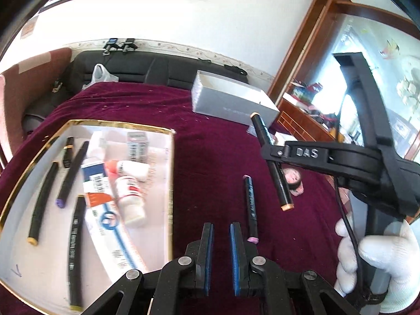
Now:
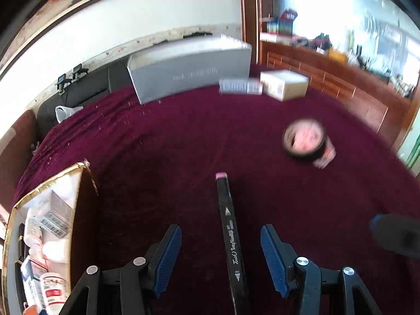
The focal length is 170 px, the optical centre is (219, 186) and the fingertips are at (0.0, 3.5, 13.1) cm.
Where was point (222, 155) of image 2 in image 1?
[246, 168]
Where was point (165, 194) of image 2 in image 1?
[213, 173]
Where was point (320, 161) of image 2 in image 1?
[293, 191]
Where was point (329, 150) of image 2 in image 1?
[300, 188]
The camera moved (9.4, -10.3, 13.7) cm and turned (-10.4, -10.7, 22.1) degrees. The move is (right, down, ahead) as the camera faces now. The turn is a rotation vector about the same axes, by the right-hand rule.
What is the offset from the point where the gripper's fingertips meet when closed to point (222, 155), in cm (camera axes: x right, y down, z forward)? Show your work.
In image 1: (246, 168)
Lens distortion: small
Corrected for the turn = (246, 168) rotated by (10.4, 10.7, -22.1) degrees = (265, 119)
Disparity in x = 265 - 222 = 43 px
Pixels from centre = 265 - 219 = 46 px
Depth = (focal length · move right - pixels from centre · move ahead) / disparity = (170 · 9.4 - 46 · 13.7) / 43 = (1598 - 630.2) / 43 = 967.8 / 43 = 22.5 cm
Right of the camera = (x - centre x) · depth / focal length = (222 - 219) · 22.5 / 170 = 0.4 cm
Down from the camera = (y - centre y) · depth / focal length = (155 - 186) · 22.5 / 170 = -4.1 cm
From the fingertips = (right, down, depth) - fingertips = (0.4, -4.1, 22.5) - (0.0, 3.5, 13.1) = (0.4, -7.6, 9.4) cm
Would the fingertips close on that exact spot? no
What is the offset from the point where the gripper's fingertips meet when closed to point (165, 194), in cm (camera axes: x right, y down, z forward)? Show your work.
In image 1: (213, 173)
Lens distortion: small
Corrected for the turn = (213, 173) rotated by (10.4, 10.7, -22.1) degrees = (234, 139)
Disparity in x = 234 - 165 = 69 px
Pixels from centre = 234 - 219 = 15 px
Depth = (focal length · move right - pixels from centre · move ahead) / disparity = (170 · 9.4 - 15 · 13.7) / 69 = (1598 - 205.5) / 69 = 1392.5 / 69 = 20.2 cm
Right of the camera = (x - centre x) · depth / focal length = (165 - 219) · 20.2 / 170 = -6.4 cm
Down from the camera = (y - centre y) · depth / focal length = (194 - 186) · 20.2 / 170 = 1.0 cm
From the fingertips = (right, down, depth) - fingertips = (-6.4, 1.0, 20.2) - (0.0, 3.5, 13.1) = (-6.4, -2.5, 7.1) cm
Would the fingertips close on that exact spot? no
